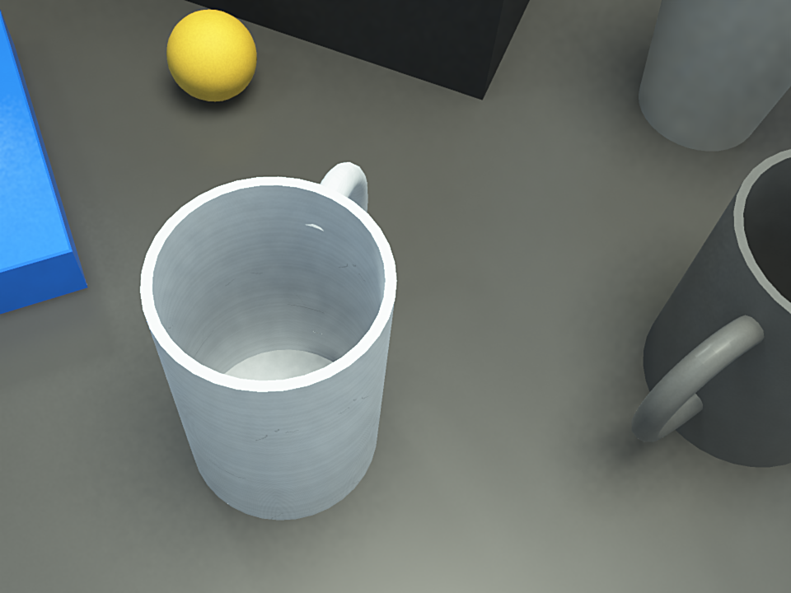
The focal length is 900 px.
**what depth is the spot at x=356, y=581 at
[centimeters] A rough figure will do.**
31

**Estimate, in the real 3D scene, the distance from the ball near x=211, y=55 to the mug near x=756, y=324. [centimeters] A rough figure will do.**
25

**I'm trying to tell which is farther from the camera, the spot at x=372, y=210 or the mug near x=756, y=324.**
spot at x=372, y=210

